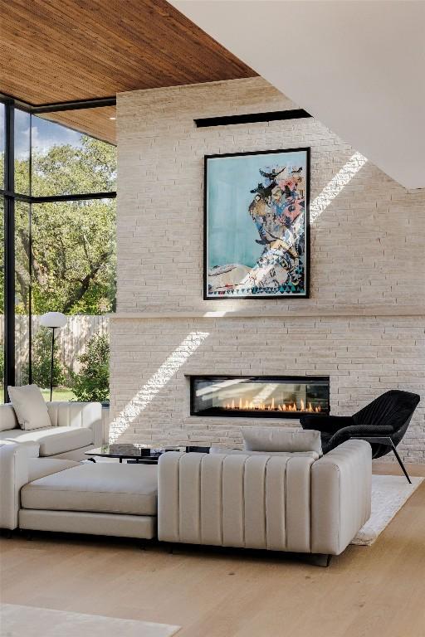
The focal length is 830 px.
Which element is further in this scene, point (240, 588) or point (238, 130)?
point (238, 130)

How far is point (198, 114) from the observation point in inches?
370

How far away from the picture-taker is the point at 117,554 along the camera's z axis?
5.11 metres

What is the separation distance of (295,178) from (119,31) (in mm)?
2482

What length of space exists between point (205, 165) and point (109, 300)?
205 centimetres

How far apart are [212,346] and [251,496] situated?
4.45 meters

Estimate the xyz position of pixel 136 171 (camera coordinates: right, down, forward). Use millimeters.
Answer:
(-883, -1714, 9688)

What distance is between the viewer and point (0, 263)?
10125 millimetres

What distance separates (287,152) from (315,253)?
115 cm

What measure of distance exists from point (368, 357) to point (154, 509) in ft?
13.4

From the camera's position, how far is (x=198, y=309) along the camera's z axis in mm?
9367

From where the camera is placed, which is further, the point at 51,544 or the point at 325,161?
the point at 325,161

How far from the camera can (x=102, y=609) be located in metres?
4.08

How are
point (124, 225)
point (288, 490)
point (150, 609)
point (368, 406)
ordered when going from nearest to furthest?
point (150, 609), point (288, 490), point (368, 406), point (124, 225)

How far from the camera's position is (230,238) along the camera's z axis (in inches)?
363

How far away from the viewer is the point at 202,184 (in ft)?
30.8

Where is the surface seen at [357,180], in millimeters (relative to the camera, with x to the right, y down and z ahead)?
(1524, -1454, 8766)

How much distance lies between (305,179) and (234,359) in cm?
210

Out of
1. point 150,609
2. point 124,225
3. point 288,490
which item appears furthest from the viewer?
point 124,225

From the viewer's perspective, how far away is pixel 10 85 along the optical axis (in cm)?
965

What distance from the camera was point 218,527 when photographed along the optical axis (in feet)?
16.3

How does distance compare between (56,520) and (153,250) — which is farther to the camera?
(153,250)

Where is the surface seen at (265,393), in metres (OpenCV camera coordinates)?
(0.58, 0.83, 9.19)
